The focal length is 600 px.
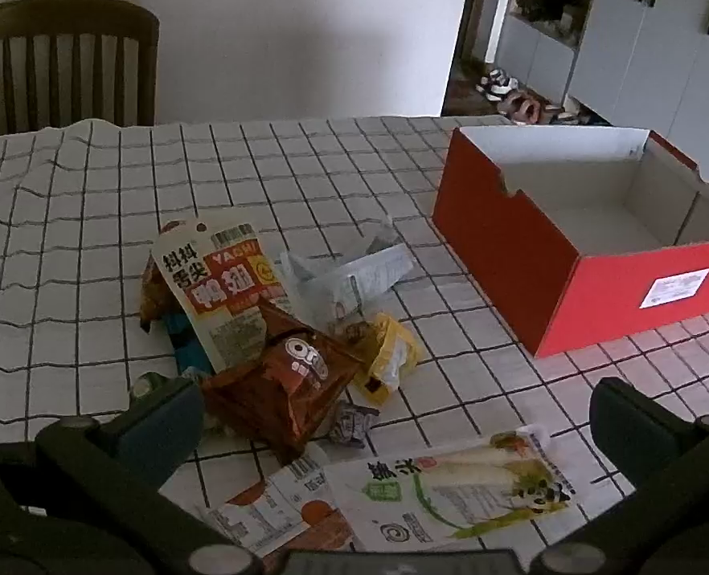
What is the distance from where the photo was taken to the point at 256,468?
36.9 centimetres

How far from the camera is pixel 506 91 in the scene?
286.6 cm

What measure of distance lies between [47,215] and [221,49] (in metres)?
0.865

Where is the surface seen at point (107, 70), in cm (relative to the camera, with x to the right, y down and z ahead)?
(-52.6, -44.3, 112.9)

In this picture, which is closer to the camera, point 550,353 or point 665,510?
point 665,510

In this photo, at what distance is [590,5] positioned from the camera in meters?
2.395

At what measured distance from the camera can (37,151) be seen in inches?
23.86

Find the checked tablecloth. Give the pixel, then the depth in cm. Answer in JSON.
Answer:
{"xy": [3, 219], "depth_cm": 51.3}

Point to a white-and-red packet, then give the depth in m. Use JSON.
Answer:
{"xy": [220, 283], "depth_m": 0.416}

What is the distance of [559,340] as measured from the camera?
47.0 cm

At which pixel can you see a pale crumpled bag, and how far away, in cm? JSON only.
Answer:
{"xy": [341, 279], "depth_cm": 47.6}

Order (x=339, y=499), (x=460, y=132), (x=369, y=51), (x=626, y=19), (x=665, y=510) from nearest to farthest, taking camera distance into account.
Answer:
(x=665, y=510) < (x=339, y=499) < (x=460, y=132) < (x=369, y=51) < (x=626, y=19)

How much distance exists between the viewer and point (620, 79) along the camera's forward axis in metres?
2.345

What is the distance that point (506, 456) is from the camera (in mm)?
387

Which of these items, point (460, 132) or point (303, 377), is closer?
point (303, 377)

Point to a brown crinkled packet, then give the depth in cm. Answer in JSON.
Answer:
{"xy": [284, 380], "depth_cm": 35.1}

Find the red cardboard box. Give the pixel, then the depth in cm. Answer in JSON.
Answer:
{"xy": [646, 291], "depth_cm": 46.7}

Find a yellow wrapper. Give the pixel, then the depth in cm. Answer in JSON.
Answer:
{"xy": [389, 356], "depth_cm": 42.0}

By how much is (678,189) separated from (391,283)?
14.36 inches

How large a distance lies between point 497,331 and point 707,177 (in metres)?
2.023

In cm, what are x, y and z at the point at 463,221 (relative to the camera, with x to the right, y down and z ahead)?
(10.2, -6.2, 55.6)

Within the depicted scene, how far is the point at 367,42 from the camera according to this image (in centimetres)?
137.7

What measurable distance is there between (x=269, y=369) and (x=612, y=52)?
2566 millimetres
